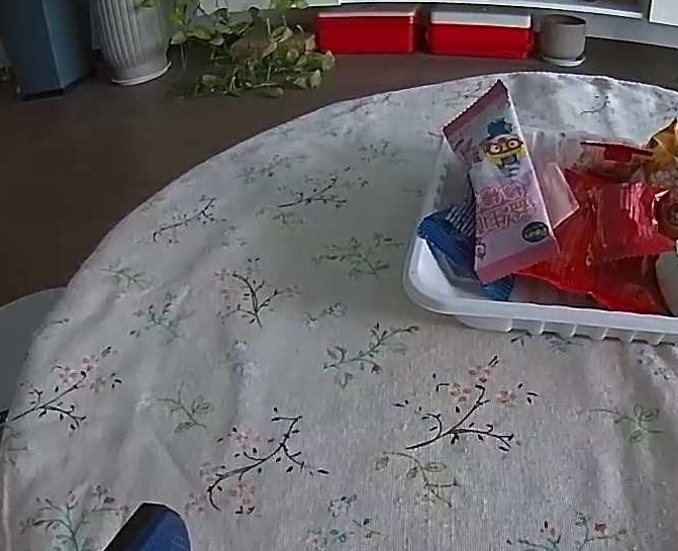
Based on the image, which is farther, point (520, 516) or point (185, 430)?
point (185, 430)

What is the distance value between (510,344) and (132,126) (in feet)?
6.075

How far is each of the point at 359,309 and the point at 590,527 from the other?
0.167 metres

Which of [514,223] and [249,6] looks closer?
[514,223]

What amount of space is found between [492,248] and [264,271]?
0.135 metres

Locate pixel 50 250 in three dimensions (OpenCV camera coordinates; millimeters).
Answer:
(-710, -74, 1418)

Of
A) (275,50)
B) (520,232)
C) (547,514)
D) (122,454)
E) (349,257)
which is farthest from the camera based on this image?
(275,50)

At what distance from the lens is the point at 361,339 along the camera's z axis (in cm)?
31.5

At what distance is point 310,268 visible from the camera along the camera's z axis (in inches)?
14.45

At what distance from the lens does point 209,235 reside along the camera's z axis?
1.343ft

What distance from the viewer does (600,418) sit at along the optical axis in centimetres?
25.7

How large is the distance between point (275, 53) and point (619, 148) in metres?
1.800

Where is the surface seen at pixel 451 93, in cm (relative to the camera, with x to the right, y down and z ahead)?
(10.1, -17.3, 56.7)

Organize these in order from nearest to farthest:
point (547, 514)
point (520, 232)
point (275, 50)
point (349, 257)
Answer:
point (547, 514) → point (520, 232) → point (349, 257) → point (275, 50)

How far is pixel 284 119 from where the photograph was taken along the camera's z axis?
176.0 centimetres

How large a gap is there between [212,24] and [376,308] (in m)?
2.013

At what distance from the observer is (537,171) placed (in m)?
0.333

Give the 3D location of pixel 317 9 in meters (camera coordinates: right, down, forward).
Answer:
(-0.102, -0.941, 2.087)

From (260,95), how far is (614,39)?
1.314 meters

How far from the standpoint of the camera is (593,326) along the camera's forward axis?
0.266m

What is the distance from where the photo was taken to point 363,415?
0.276 metres

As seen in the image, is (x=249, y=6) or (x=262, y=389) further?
(x=249, y=6)

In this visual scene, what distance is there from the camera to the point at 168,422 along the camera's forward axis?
28.5cm
